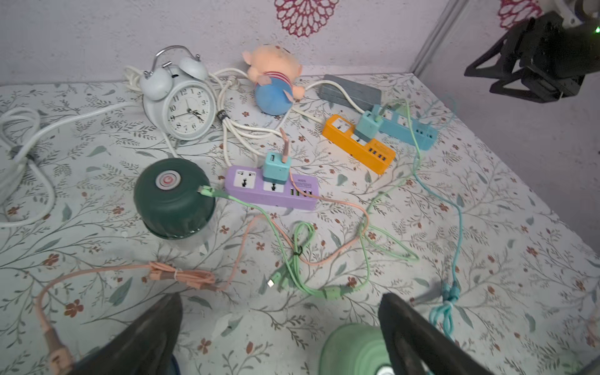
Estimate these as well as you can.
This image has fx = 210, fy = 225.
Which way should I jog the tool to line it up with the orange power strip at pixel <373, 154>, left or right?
To line up with the orange power strip at pixel <373, 154>, the gripper must shift right.
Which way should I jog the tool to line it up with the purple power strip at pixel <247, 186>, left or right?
To line up with the purple power strip at pixel <247, 186>, the gripper must shift left.
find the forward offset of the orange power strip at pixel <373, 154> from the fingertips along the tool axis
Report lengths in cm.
The along-axis distance from the fingertips to the orange power strip at pixel <373, 154> works out to 35.0 centimetres.
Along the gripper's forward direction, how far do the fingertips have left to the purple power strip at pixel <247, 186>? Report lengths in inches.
Along the gripper's pointing direction, the purple power strip at pixel <247, 186> lies ahead of the fingertips by 9.5 inches.
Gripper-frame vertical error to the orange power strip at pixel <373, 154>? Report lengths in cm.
The up/down move of the end effector in its own frame that lines it up with the orange power strip at pixel <373, 154> is 5.2 centimetres down.
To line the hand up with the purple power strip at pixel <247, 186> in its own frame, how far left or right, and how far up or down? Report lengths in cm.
The alignment correction needed for the purple power strip at pixel <247, 186> in the tool frame is 6.3 centimetres left and 6.7 centimetres down.
